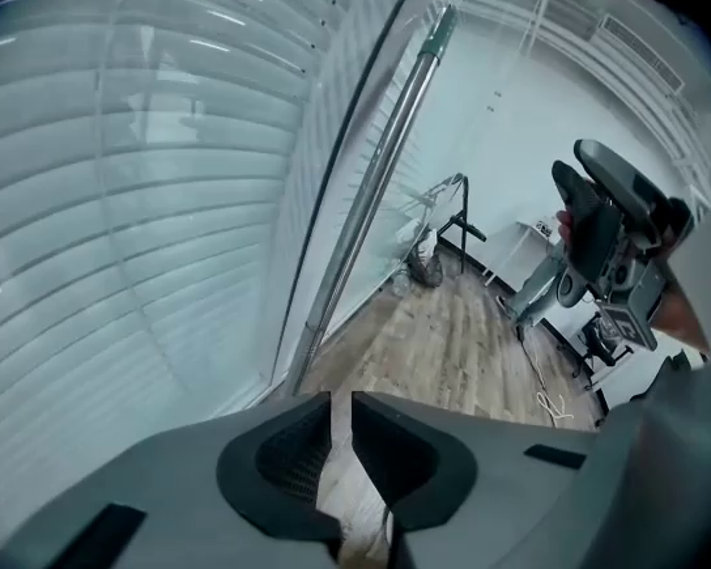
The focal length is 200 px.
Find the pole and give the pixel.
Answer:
[369,202]

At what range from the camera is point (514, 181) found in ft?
5.109

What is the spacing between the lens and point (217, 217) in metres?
0.133

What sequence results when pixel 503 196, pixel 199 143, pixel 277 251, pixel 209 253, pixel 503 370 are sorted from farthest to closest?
pixel 503 196, pixel 503 370, pixel 277 251, pixel 209 253, pixel 199 143

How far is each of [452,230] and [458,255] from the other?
289 millimetres

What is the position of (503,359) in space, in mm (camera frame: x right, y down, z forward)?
(829, 398, 913)

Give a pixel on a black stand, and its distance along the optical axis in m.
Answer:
[454, 220], 1.655 m

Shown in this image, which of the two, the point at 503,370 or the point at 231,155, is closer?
the point at 231,155

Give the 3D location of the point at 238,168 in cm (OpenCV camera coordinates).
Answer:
(-8.7, -9.0, 12.5)

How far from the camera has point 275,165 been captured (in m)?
0.151

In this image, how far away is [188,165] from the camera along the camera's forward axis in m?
0.093

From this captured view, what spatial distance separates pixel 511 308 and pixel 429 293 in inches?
36.86

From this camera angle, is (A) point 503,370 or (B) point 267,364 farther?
(A) point 503,370

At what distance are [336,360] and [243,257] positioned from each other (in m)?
0.448

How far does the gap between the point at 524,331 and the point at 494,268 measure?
841mm

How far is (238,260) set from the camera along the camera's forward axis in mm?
174

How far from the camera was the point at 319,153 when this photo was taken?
6.38 inches

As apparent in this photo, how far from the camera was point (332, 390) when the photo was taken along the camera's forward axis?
0.469 m

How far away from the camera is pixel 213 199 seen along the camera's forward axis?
0.400 feet
